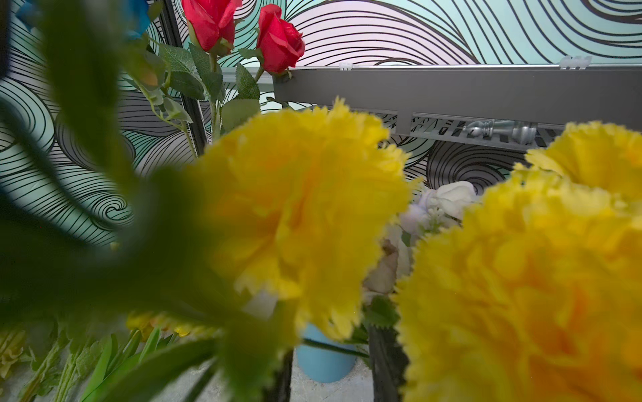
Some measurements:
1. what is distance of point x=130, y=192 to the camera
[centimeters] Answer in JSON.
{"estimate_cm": 7.2}
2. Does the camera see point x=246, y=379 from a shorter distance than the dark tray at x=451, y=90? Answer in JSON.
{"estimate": true}
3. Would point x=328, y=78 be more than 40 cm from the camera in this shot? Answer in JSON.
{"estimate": false}
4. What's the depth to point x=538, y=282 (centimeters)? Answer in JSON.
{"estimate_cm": 5.1}
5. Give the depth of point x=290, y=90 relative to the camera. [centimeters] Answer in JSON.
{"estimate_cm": 29.9}
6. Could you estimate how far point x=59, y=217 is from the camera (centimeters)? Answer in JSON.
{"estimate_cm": 51.2}
